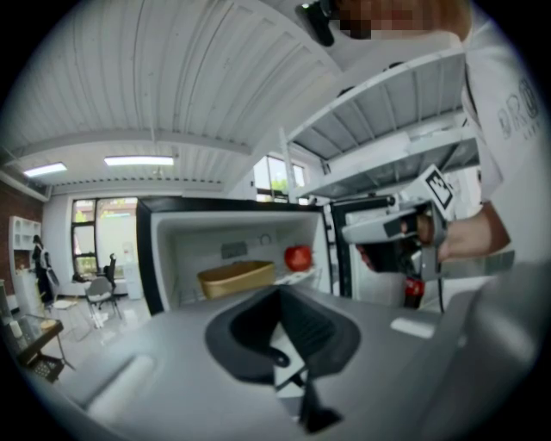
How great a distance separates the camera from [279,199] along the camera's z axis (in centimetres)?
496.0

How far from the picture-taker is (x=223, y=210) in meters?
0.195

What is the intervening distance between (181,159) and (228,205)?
303.9 centimetres

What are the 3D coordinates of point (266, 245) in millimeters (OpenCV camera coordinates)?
(-39, 96, 477)

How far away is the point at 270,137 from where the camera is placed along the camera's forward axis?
1.930 m

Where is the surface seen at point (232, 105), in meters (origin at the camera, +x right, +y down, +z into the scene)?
(-0.592, -1.541, 1.357)

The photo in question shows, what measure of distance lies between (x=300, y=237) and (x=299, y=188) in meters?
0.472

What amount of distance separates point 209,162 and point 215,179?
0.959 m

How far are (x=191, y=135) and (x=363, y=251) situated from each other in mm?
2538

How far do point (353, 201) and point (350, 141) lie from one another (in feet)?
3.133

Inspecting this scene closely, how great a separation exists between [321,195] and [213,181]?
356.0 cm

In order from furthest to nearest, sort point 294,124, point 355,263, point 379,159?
point 294,124, point 379,159, point 355,263

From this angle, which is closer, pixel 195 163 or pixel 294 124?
pixel 294 124

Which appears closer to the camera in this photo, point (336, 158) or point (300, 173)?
point (336, 158)

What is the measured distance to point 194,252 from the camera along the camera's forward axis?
1.051ft

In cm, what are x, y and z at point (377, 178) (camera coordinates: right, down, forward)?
(62.5, -25.8, 67.1)

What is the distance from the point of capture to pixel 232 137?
1998 mm

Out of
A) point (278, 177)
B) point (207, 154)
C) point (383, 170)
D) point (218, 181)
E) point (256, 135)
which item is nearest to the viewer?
point (383, 170)

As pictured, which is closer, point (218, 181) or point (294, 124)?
point (294, 124)

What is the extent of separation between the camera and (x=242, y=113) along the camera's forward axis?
152.3 centimetres

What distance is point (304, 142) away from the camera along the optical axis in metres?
0.929

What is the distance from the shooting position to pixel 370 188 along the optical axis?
36.11 inches

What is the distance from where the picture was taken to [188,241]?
12.32 inches
